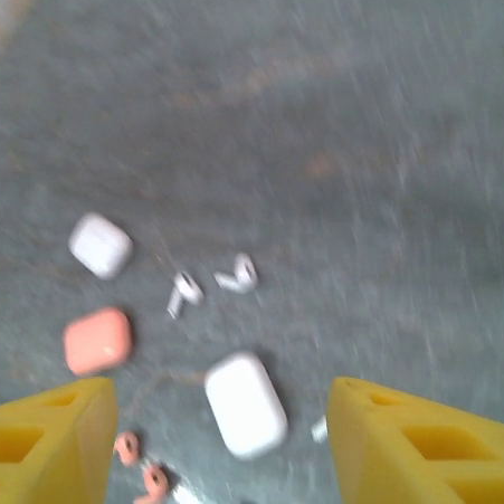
Q1. Could you tell me the width of the small white pebble-shaped case at (249,414), in inches? Just the number.
A1. 1.7

Q2. real length of the small white pebble-shaped case at (249,414), in inches? Just the number.
A2. 2.4

